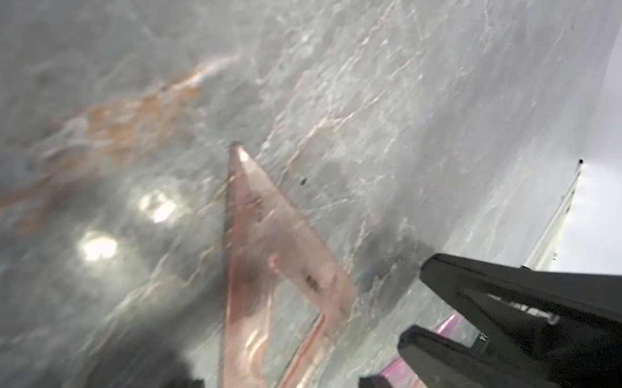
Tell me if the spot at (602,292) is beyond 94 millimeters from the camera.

Yes.

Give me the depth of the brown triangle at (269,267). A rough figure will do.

~104 millimeters.

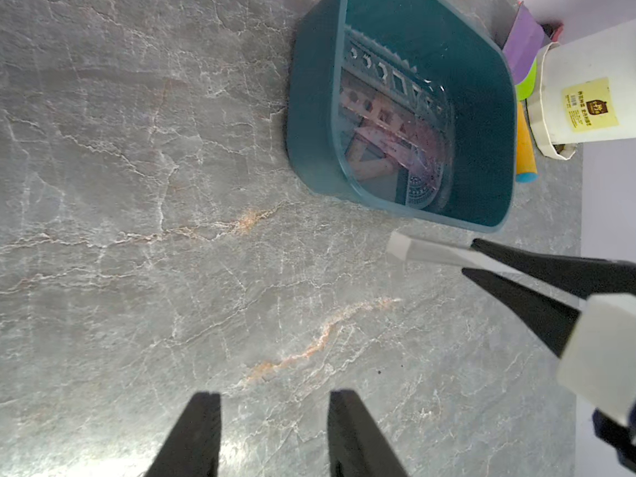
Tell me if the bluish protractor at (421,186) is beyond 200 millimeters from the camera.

Yes.

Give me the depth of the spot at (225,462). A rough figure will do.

~255 millimeters.

